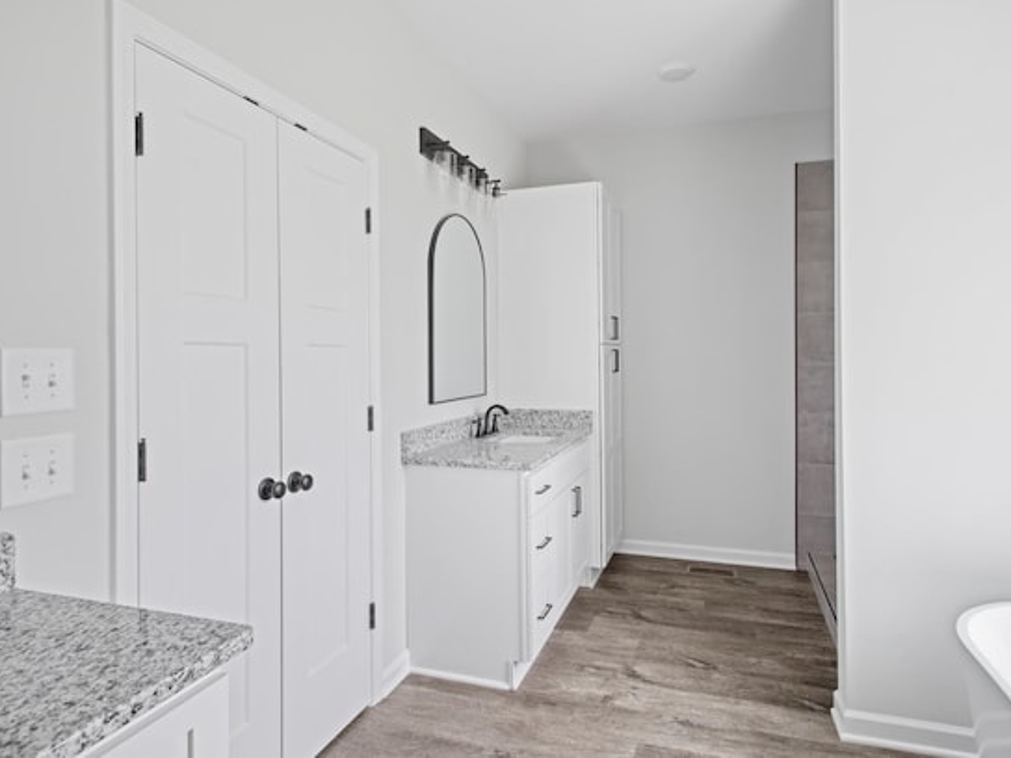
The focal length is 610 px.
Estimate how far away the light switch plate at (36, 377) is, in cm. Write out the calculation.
Edges: (0, 381), (75, 381)
Physical size ≈ 14.6 cm
Size in the image = 75 - 0 = 75 px
Distance = focal length · physical size / size in the image = 610 · 14.6 / 75 = 118.7 cm
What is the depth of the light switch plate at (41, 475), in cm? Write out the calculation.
Edges: (0, 471), (75, 471)
Physical size ≈ 14.6 cm
Size in the image = 75 - 0 = 75 px
Distance = focal length · physical size / size in the image = 610 · 14.6 / 75 = 118.7 cm
